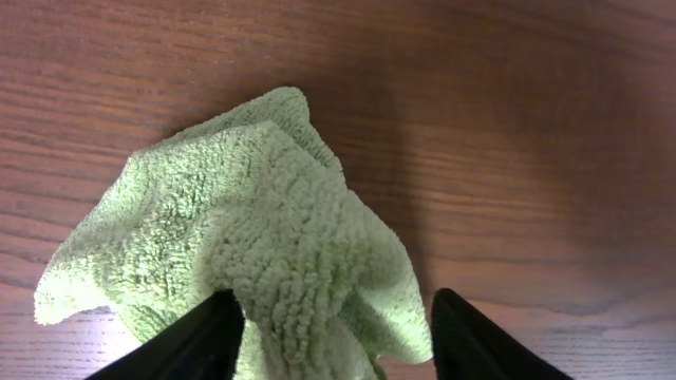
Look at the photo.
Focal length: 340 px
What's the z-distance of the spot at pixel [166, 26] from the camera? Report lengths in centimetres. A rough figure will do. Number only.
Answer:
18
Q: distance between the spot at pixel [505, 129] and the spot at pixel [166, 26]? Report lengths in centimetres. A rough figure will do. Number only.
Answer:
21
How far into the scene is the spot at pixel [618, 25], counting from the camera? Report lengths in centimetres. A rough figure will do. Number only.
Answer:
22
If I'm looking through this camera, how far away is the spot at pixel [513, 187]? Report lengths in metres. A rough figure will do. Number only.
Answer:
0.22
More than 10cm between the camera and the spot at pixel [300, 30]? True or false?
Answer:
true
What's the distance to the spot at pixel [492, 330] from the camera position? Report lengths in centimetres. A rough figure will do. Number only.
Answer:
7
